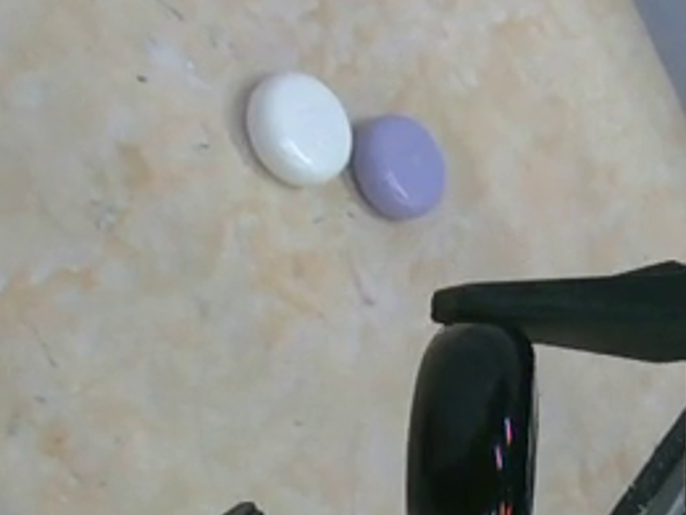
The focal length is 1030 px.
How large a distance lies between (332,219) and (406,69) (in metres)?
0.105

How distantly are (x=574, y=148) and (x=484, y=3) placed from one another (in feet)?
0.322

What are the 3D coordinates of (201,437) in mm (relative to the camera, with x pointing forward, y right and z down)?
(399, -54, 69)

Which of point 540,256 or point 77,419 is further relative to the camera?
point 540,256

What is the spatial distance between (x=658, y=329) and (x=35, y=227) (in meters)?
0.257

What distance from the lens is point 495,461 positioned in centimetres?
16.5

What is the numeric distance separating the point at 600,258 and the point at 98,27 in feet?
1.043

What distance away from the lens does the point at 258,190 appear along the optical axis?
0.453m

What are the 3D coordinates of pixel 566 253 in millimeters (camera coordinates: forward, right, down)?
(583, 128, -2)

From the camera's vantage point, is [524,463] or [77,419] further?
[77,419]

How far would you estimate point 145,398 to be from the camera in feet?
1.278

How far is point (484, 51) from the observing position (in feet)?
1.917

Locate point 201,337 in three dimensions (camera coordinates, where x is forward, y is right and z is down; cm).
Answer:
(41.2, -5.4, 3.2)

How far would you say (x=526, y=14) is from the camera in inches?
24.49

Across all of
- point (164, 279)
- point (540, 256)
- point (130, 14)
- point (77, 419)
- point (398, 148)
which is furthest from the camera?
point (540, 256)

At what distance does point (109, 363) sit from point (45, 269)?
1.55 inches

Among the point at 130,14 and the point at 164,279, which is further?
the point at 130,14

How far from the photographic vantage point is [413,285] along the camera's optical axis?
496mm

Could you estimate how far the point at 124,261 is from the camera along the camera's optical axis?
401mm

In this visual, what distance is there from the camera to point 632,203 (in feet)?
2.118

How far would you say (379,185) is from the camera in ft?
1.574

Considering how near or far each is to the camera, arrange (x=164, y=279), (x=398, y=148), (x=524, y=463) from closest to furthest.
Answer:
(x=524, y=463), (x=164, y=279), (x=398, y=148)

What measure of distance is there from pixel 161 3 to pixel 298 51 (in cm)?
6.8
